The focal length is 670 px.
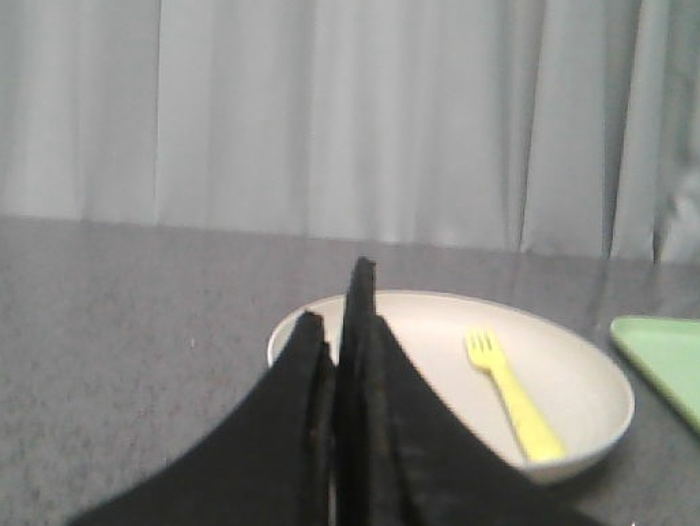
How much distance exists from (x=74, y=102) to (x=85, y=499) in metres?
0.55

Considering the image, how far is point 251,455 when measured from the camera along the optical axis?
0.07 meters

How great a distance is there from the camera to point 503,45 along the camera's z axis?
29.18 inches

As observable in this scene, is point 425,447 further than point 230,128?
No

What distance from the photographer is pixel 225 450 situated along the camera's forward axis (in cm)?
7.6

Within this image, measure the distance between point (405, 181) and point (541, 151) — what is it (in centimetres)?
16.1

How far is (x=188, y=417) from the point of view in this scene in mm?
400

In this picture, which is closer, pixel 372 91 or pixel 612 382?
pixel 612 382

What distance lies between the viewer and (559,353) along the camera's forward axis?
0.48m

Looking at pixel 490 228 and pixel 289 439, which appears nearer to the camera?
pixel 289 439

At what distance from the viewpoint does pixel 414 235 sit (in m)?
0.81

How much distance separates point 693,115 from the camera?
2.546 feet

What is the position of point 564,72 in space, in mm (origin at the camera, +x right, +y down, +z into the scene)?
(240, -213, 737)

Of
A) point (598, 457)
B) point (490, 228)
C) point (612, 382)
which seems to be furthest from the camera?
point (490, 228)

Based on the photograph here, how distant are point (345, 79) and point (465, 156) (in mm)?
166

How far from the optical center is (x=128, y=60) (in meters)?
0.74

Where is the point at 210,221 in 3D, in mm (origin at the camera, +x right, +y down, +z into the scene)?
(-167, -50, 795)

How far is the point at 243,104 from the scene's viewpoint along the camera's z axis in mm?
756

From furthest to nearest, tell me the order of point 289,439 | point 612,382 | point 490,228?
1. point 490,228
2. point 612,382
3. point 289,439

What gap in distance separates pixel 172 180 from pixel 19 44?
8.77 inches

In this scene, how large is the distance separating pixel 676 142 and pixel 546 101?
173 millimetres

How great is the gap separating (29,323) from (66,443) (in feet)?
0.57

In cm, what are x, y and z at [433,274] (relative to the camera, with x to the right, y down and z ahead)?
(8.7, 1.2, 69.9)
